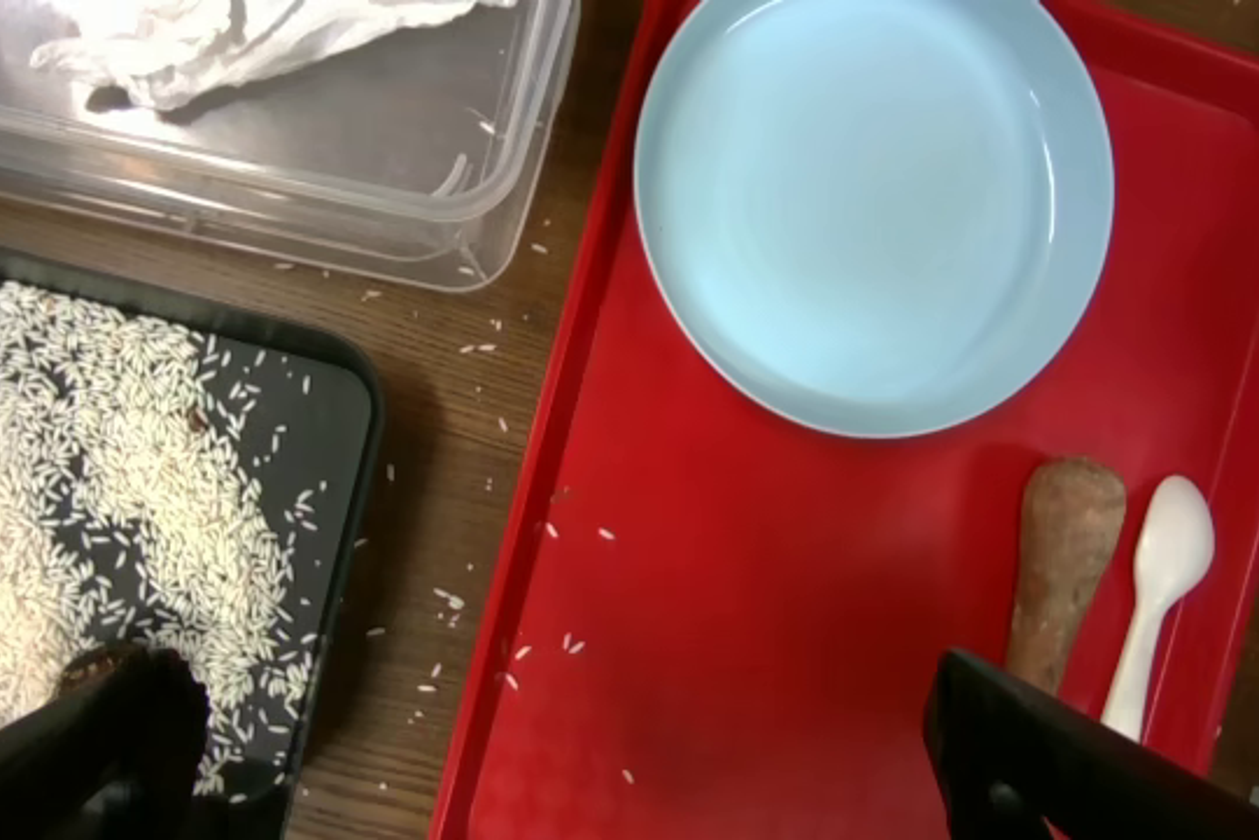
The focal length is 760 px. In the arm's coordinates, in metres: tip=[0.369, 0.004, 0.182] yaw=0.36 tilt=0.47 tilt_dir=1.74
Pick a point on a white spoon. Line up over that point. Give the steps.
White spoon: pixel (1173, 556)
Where the gripper would land: (512, 517)
Error right in the picture ≈ 0.268 m
Error up in the picture ≈ -0.015 m
Picture right, in the arm's axes = (cos(yaw), sin(yaw)) = (cos(0.36), sin(0.36)) = (0.936, 0.352)
Picture up, in the arm's axes = (-sin(yaw), cos(yaw)) = (-0.352, 0.936)
Move = error right × picture right + error up × picture up = 0.268 × (0.936, 0.352) + (-0.015) × (-0.352, 0.936) = (0.256, 0.080) m
Goal = tip + move = (0.369, 0.004) + (0.256, 0.080) = (0.625, 0.084) m
Distance to move = √(0.256² + 0.080²) = 0.268 m
Lined up already (within 0.02 m)? 0.268 ≥ 0.02, so no
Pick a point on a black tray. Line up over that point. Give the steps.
Black tray: pixel (327, 446)
Where the gripper would land: (512, 517)
Error right in the picture ≈ -0.067 m
Error up in the picture ≈ 0.025 m
Picture right, in the arm's axes = (cos(yaw), sin(yaw)) = (cos(0.36), sin(0.36)) = (0.936, 0.352)
Picture up, in the arm's axes = (-sin(yaw), cos(yaw)) = (-0.352, 0.936)
Move = error right × picture right + error up × picture up = -0.067 × (0.936, 0.352) + 0.025 × (-0.352, 0.936) = (-0.072, 0.000) m
Goal = tip + move = (0.369, 0.004) + (-0.072, 0.000) = (0.297, 0.004) m
Distance to move = √((-0.072)² + 0.000²) = 0.072 m
Lined up already (within 0.02 m)? 0.072 ≥ 0.02, so no
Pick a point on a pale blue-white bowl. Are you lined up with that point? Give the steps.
Pale blue-white bowl: pixel (877, 159)
Where the gripper would land: (512, 517)
Error right in the picture ≈ 0.139 m
Error up in the picture ≈ 0.139 m
Picture right, in the arm's axes = (cos(yaw), sin(yaw)) = (cos(0.36), sin(0.36)) = (0.936, 0.352)
Picture up, in the arm's axes = (-sin(yaw), cos(yaw)) = (-0.352, 0.936)
Move = error right × picture right + error up × picture up = 0.139 × (0.936, 0.352) + 0.139 × (-0.352, 0.936) = (0.081, 0.179) m
Goal = tip + move = (0.369, 0.004) + (0.081, 0.179) = (0.450, 0.183) m
Distance to move = √(0.081² + 0.179²) = 0.196 m
Lined up (within 0.02 m)? 0.196 ≥ 0.02, so no
